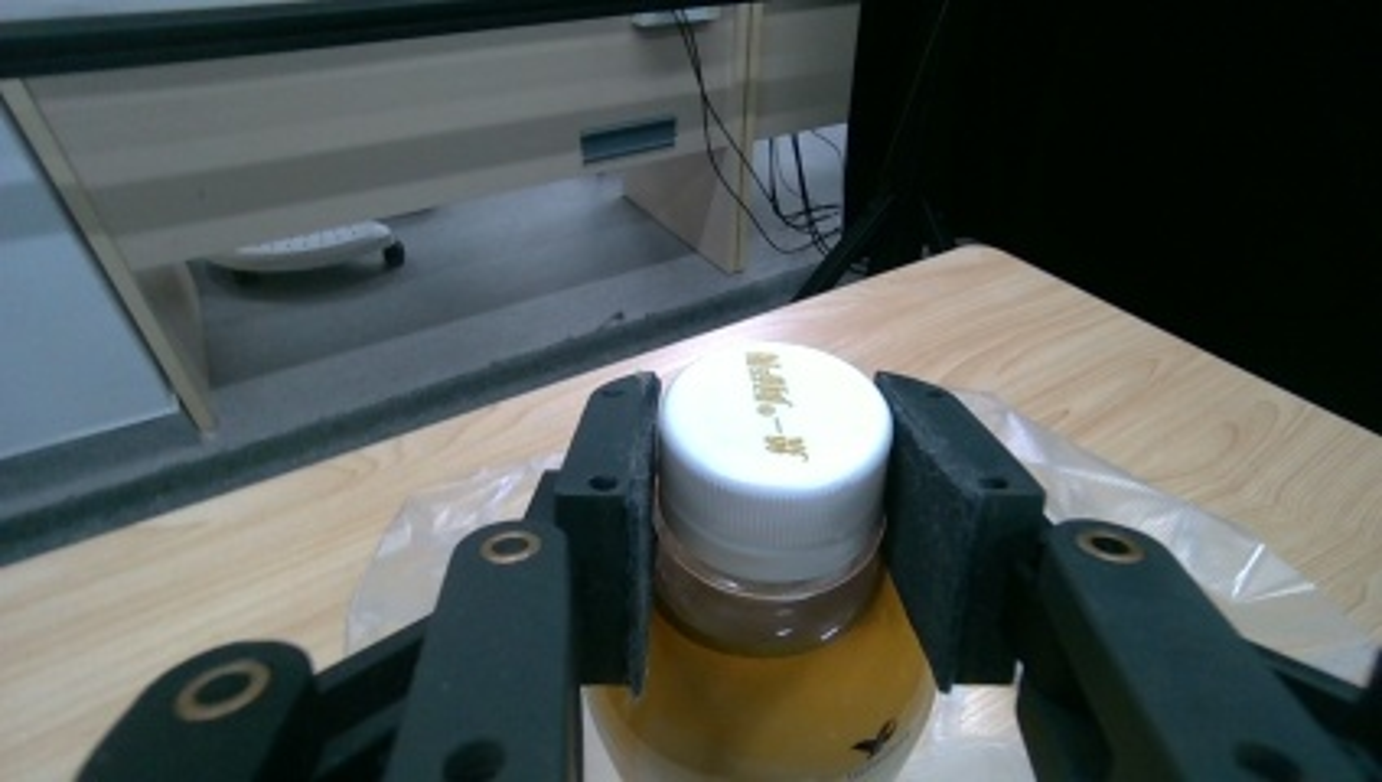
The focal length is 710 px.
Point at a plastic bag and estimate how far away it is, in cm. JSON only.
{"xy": [1269, 601], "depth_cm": 23.6}
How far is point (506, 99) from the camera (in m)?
1.276
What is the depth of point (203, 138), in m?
1.076
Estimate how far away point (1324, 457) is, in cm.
39.8
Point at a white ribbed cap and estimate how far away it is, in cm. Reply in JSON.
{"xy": [774, 421], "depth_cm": 8.4}
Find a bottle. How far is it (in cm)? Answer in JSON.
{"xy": [790, 692], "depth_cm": 8.1}
